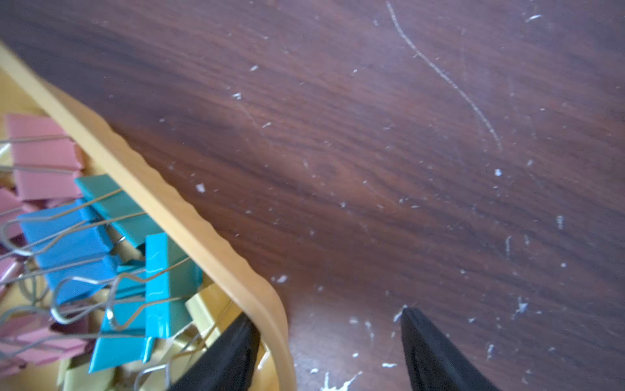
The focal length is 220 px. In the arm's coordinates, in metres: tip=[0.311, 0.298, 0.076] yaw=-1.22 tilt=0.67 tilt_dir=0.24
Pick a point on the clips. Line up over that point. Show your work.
Clips: pixel (74, 237)
Going straight down, the gripper lands at: (314, 294)
Error right in the picture ≈ -0.137 m
Error up in the picture ≈ 0.033 m
Picture right, in the arm's axes = (cos(yaw), sin(yaw)) = (cos(-1.22), sin(-1.22)) = (0.344, -0.939)
Picture up, in the arm's axes = (-sin(yaw), cos(yaw)) = (0.939, 0.344)
Move = error right * picture right + error up * picture up = -0.137 * (0.344, -0.939) + 0.033 * (0.939, 0.344) = (-0.016, 0.140) m
Goal = tip + move = (0.311, 0.298) + (-0.016, 0.140) = (0.295, 0.438) m
Distance to move = sqrt((-0.016)^2 + 0.140^2) = 0.141 m
Lined up to begin with (within 0.02 m)? 0.141 >= 0.02, so no
